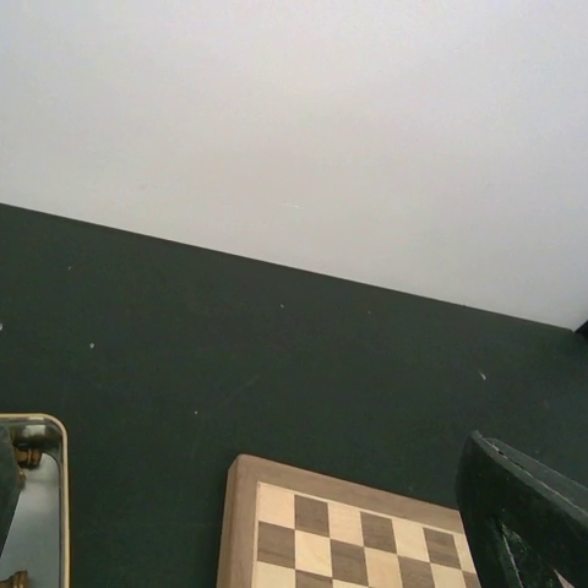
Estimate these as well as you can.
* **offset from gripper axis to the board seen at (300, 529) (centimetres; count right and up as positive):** 4.8, -25.8
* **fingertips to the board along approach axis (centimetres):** 19.1
